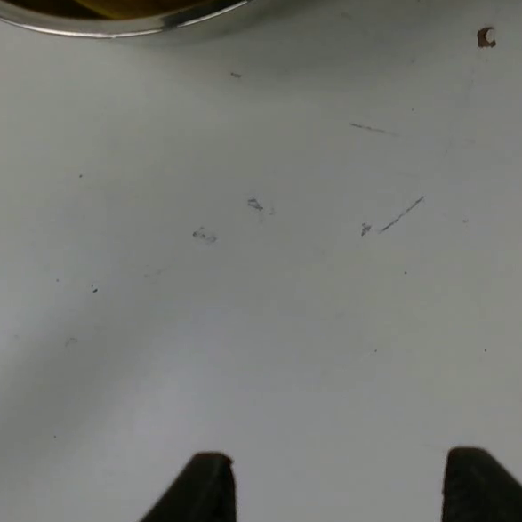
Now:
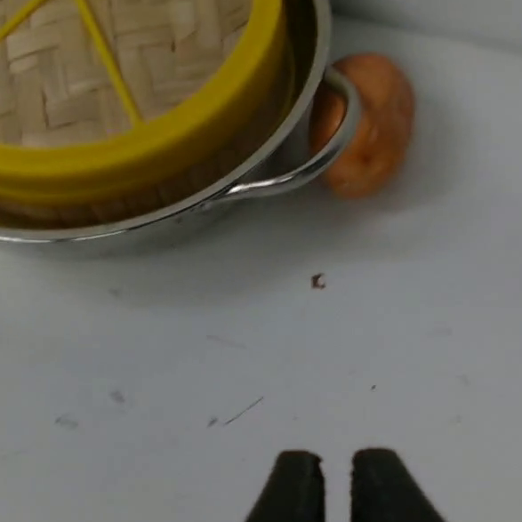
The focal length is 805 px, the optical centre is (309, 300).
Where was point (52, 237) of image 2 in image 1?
[155, 25]
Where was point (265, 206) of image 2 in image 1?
out of view
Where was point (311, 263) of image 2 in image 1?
[477, 13]
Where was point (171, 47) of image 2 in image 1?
out of view
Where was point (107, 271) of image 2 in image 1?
[225, 51]
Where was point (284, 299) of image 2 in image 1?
[442, 67]
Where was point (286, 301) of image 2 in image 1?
[446, 69]
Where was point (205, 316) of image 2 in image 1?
[346, 98]
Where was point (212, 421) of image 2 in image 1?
[363, 229]
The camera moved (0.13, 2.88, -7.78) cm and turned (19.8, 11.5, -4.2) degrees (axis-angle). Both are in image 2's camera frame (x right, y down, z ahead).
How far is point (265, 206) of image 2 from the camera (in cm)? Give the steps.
In image 1: out of view, so can't triangulate
Estimated depth ~ 50.0 cm
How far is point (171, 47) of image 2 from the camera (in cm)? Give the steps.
In image 1: out of view, so can't triangulate
Estimated depth ~ 42.8 cm
